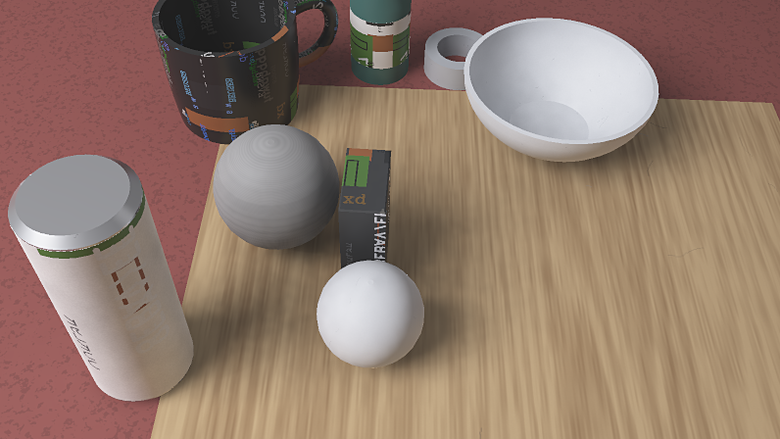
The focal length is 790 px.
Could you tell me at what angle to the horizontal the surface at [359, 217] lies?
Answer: 89°
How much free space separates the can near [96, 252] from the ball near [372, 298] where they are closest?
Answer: 6.7 cm
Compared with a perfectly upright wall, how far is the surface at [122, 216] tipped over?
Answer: 46°
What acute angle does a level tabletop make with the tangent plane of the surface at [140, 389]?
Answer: 90°
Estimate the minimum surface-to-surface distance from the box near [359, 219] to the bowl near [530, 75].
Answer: 8.1 cm
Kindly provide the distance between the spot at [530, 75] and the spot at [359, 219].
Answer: 22.0 cm
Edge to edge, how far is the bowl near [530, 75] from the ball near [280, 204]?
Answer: 10.0 cm
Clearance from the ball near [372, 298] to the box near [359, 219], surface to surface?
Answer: 0.6 cm
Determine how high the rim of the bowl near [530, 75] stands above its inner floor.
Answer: 4.5 cm
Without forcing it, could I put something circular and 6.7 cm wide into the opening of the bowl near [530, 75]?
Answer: yes
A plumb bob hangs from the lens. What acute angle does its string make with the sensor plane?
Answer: 49°
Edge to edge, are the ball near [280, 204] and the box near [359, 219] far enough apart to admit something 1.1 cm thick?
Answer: no
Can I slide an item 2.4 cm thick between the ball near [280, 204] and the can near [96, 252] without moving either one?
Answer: yes
